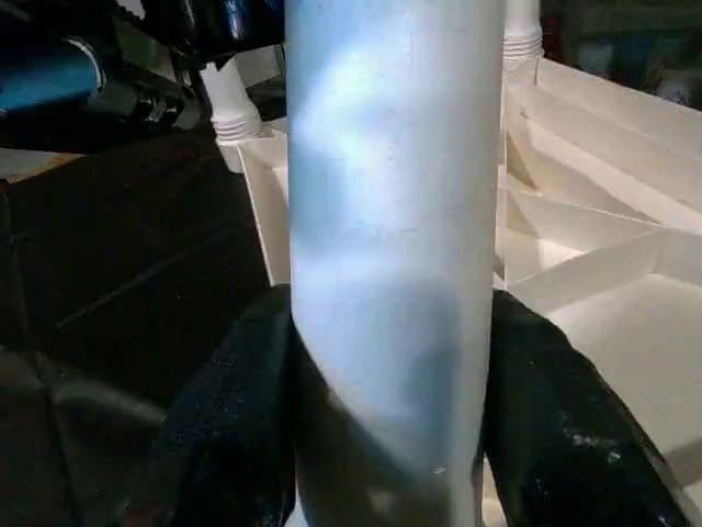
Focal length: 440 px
### what depth is the point at (299, 315) at
Use mm. Answer in a sentence.
The camera is separated from the point at (299, 315) by 82 mm.

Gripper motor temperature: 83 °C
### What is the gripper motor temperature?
The gripper motor temperature is 83 °C.

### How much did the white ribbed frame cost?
I can't tell its price from a photo.

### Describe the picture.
Two dark gripper fingers flank a smooth, pale cylinder in front of a white ribbed plastic structure, with a dark surface on the left.

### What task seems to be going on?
The gripper seems to be holding a pale cylindrical piece, perhaps to assemble or take apart a white plastic item.

### What's the length of the vector from the point at (552, 335) to the white tube seen at (389, 198) (mm)? Reply in plain English.
Straight-line distance, the point at (552, 335) to the white tube seen at (389, 198): 39 mm.

### If I drew a straight line from the point at (389, 481) to the point at (404, 317), how long would it be (mm)? Answer in a sentence.
A string stretched from the point at (389, 481) to the point at (404, 317) would measure 30 mm.

